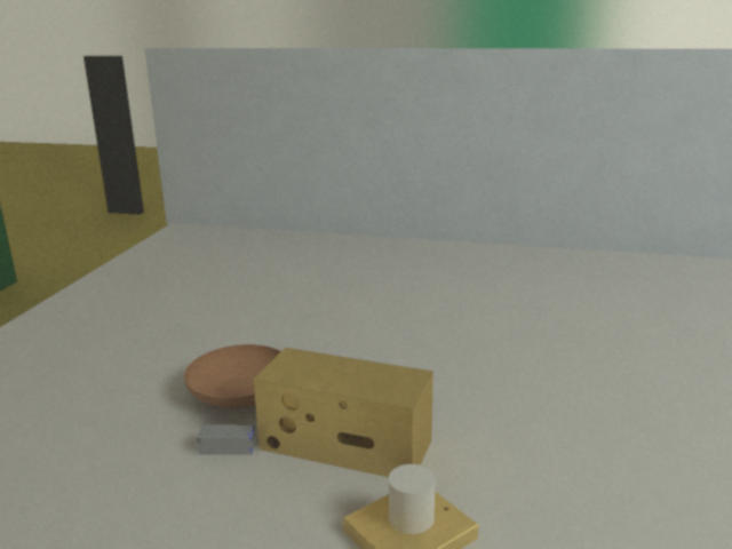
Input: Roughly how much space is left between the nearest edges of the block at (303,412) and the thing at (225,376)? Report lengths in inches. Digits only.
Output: 0.6
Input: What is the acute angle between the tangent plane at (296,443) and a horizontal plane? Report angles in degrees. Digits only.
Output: 90
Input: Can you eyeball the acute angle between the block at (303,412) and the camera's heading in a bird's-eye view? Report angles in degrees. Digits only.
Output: 70
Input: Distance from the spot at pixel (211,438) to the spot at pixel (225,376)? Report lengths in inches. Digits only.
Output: 6.0
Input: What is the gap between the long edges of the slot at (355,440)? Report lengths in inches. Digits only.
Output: 0.5
